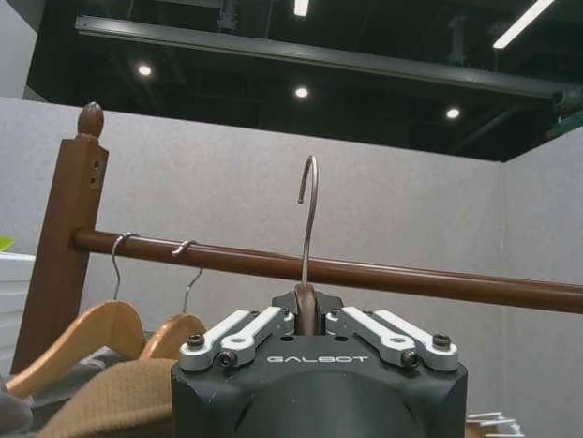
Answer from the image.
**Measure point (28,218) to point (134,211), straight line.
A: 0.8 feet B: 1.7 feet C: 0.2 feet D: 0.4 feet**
B

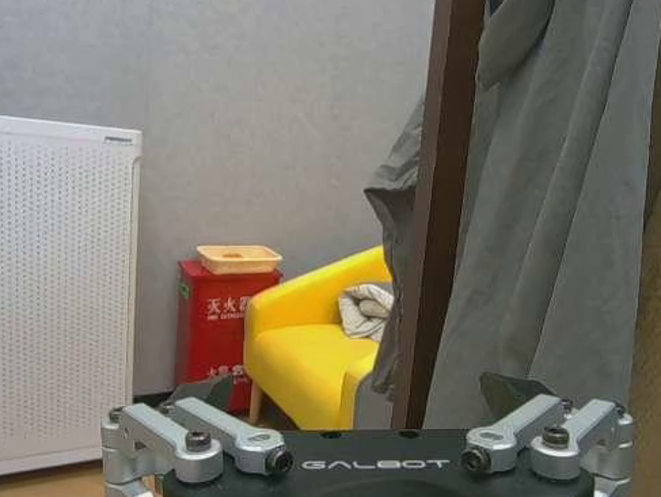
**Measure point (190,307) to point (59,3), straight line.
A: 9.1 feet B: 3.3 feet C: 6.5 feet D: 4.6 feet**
B

